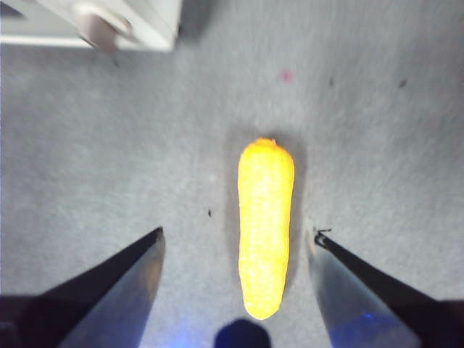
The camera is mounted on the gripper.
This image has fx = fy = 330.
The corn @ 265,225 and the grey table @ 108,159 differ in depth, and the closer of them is the corn.
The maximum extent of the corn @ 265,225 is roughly 137 millimeters.
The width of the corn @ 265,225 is 38 millimeters.
